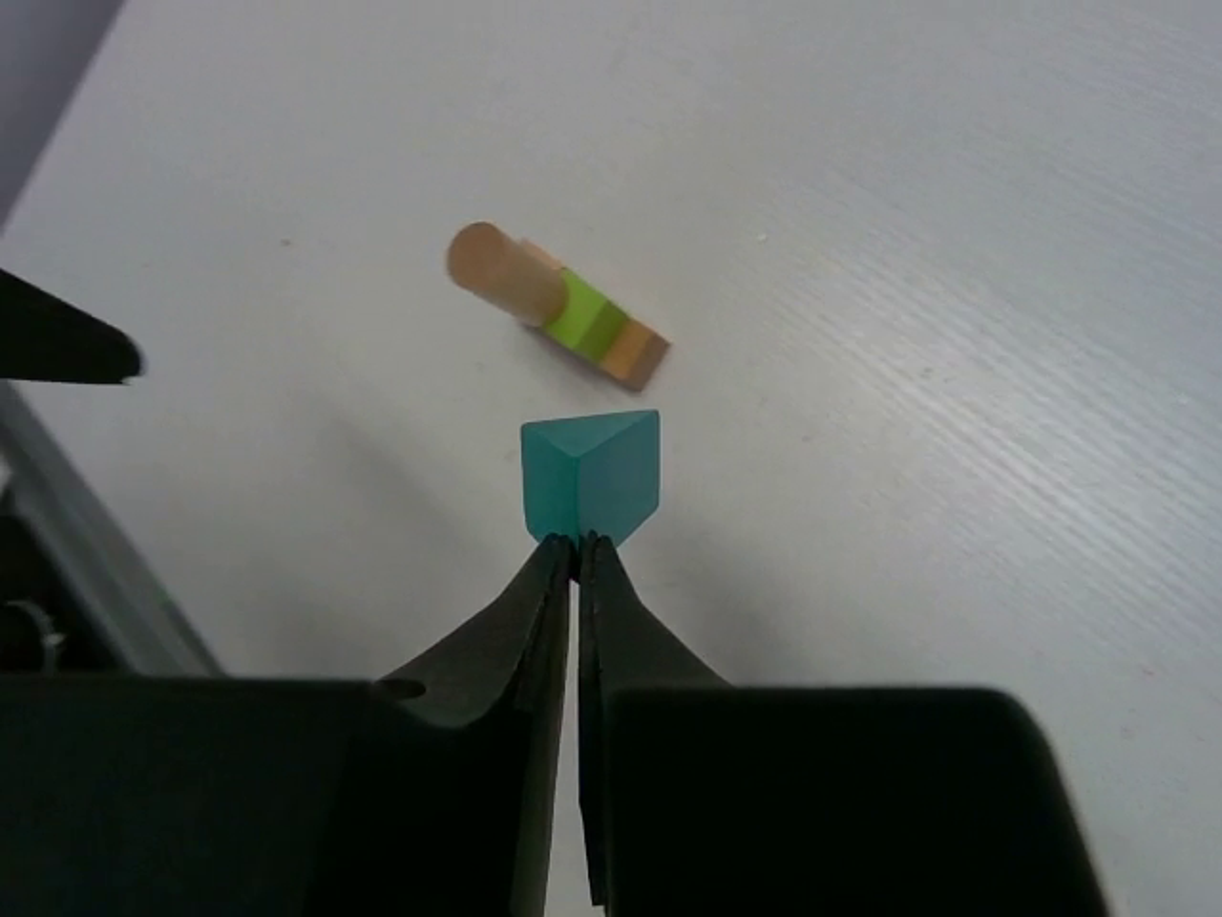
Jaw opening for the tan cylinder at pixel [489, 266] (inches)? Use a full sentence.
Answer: A gripper closing on the tan cylinder at pixel [489, 266] needs an opening of about 0.9 inches.
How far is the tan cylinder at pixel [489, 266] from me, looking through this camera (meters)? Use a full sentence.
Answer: From the lens, the tan cylinder at pixel [489, 266] is about 0.256 meters away.
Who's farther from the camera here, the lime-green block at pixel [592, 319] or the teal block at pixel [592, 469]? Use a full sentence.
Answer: Of the lime-green block at pixel [592, 319] and the teal block at pixel [592, 469], the more distant from the viewpoint is the lime-green block.
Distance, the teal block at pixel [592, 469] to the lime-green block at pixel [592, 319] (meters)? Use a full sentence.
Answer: As the crow flies, the teal block at pixel [592, 469] to the lime-green block at pixel [592, 319] is 0.156 meters.
